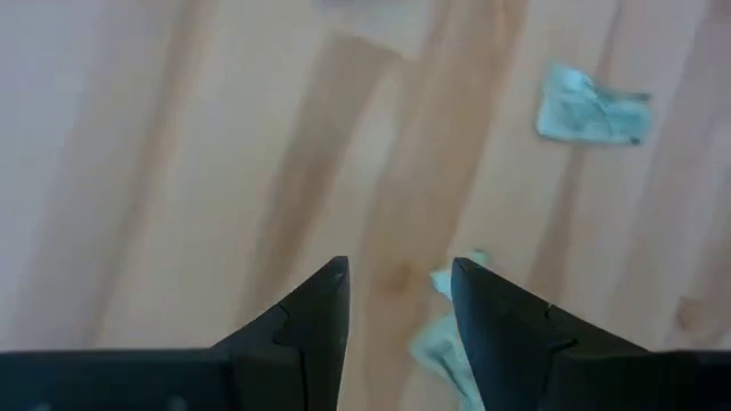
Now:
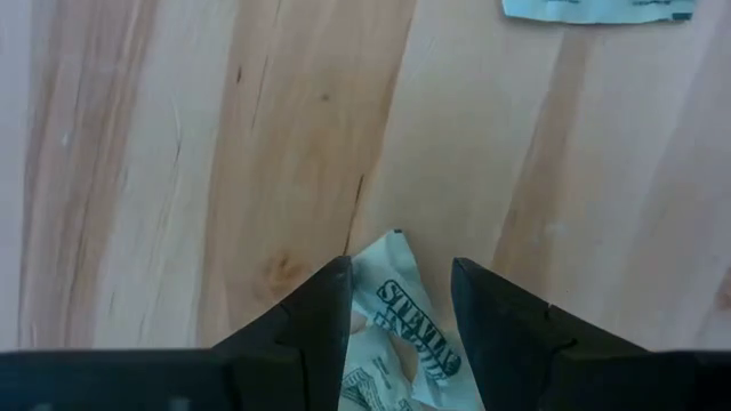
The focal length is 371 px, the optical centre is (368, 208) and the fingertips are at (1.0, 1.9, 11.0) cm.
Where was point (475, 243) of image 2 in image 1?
[520, 264]
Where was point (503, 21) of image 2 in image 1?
[536, 137]
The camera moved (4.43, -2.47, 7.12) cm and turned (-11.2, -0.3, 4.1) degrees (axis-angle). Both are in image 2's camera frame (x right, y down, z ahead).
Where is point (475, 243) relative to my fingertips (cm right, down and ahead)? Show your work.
In image 1: (520, 264)
Lens distortion: small
Without the rotation = (520, 264) rotated by (11.2, 0.3, -4.1) degrees = (522, 180)
Shift in y = 180 - 243 = -63 px
Pixels from centre = 180 - 208 = -28 px
Depth = (focal length × move down - pixels from centre × move ahead) / shift = (371 × (-2.47) - (-28) × 7.12) / (-63) = (-916.37 - (-199.36)) / (-63) = -717.01 / (-63) = 11.4 cm
Right of the camera = (x - centre x) × depth / focal length = (475 - 368) × 11.4 / 371 = 3.3 cm
Down from the camera = (y - centre y) × depth / focal length = (243 - 208) × 11.4 / 371 = 1.1 cm
From the fingertips = (right, down, depth) - fingertips = (3.3, 1.1, 11.4) - (1.0, 1.9, 11.0) = (2.3, -0.8, 0.4) cm
If I closed now, would that point be between the fingertips? maybe
